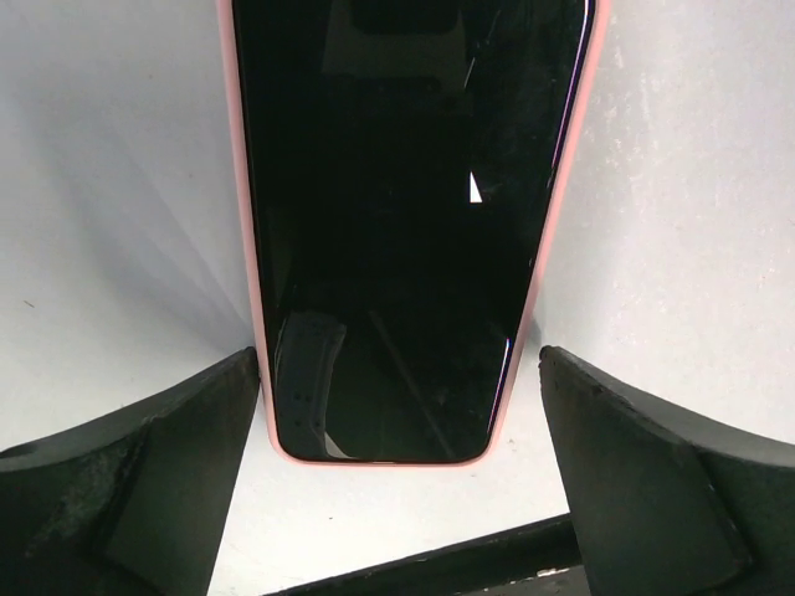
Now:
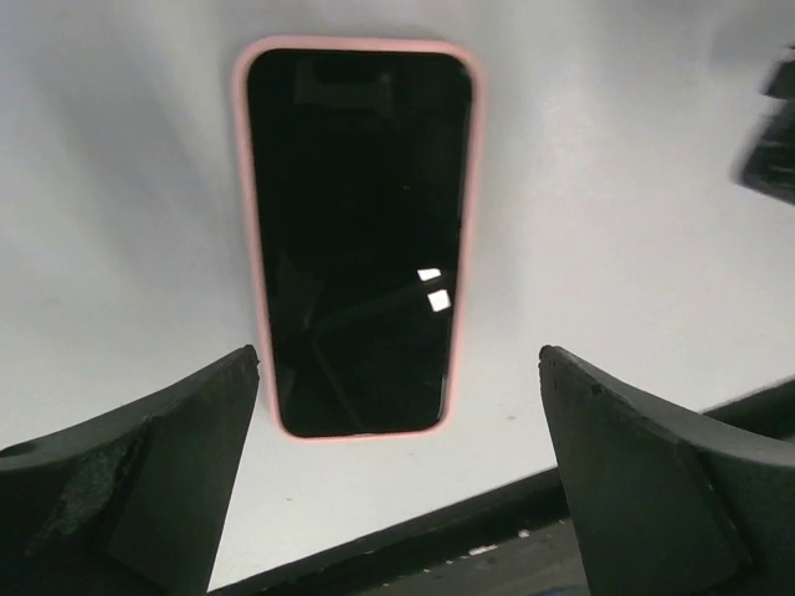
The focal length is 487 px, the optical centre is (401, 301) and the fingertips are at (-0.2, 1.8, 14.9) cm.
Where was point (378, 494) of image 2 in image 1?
[434, 514]
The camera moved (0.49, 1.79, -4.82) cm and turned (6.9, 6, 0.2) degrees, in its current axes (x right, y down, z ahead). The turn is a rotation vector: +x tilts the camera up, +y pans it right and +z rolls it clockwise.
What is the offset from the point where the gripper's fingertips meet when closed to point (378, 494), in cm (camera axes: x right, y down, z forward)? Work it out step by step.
Same point in image 1: (434, 514)
Lens distortion: small
With the camera's turn undone = (434, 514) rotated by (-6.9, -6, -0.2) degrees = (384, 588)
Shift in y = 588 − 494 = 94 px
Pixels from centre = 588 − 301 = 287 px
Depth = (focal length × move down − pixels from centre × move ahead) ÷ shift = (487 × 1.79 − 287 × (-4.82)) ÷ 94 = (871.73 − (-1383.34)) ÷ 94 = 2255.07 ÷ 94 = 24.0 cm
Right of the camera = (x − centre x) × depth ÷ focal length = (378 − 401) × 24.0 ÷ 487 = -1.1 cm
Down from the camera = (y − centre y) × depth ÷ focal length = (494 − 301) × 24.0 ÷ 487 = 9.5 cm
Offset = (right, down, depth) − fingertips = (-1.1, 9.5, 24.0) − (-0.2, 1.8, 14.9) = (-0.9, 7.7, 9.1) cm
Would closing now pinch that exact spot? no
